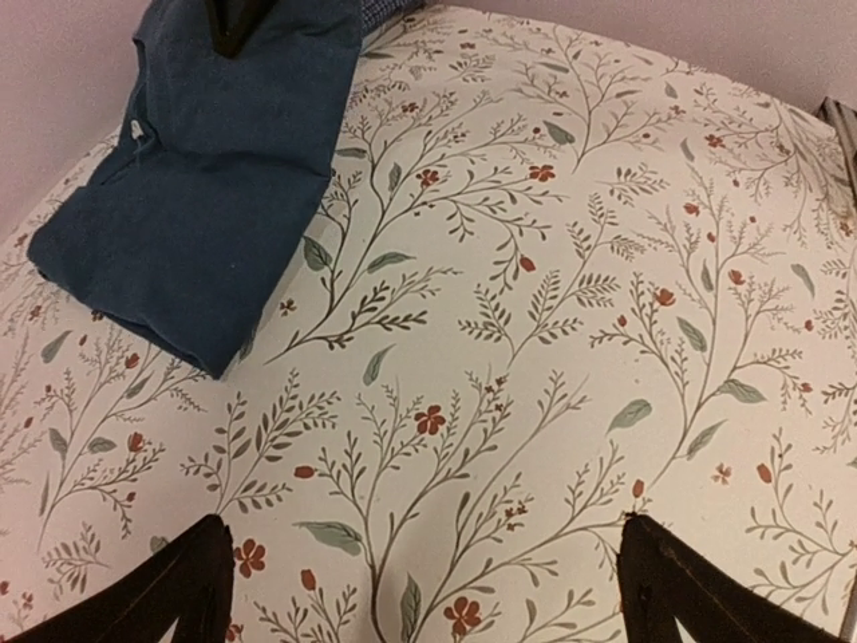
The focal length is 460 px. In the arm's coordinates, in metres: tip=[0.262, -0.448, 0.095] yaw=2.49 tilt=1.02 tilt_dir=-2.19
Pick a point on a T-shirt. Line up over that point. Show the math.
T-shirt: pixel (202, 201)
Spot straight below the gripper: (441, 561)
Gap right in the image: about -0.150 m
Gap up in the image: about 0.201 m
Image right, in the arm's axes = (cos(yaw), sin(yaw)) = (cos(2.49), sin(2.49)) = (-0.795, 0.606)
Image up, in the arm's axes = (-sin(yaw), cos(yaw)) = (-0.606, -0.795)
Move = gap right * image right + gap up * image up = -0.150 * (-0.795, 0.606) + 0.201 * (-0.606, -0.795) = (-0.003, -0.251) m
Goal = tip + move = (0.262, -0.448) + (-0.003, -0.251) = (0.259, -0.699) m
Distance to move = sqrt((-0.003)^2 + (-0.251)^2) = 0.251 m
Lined up before moving (within 0.02 m)? 0.251 >= 0.02, so no
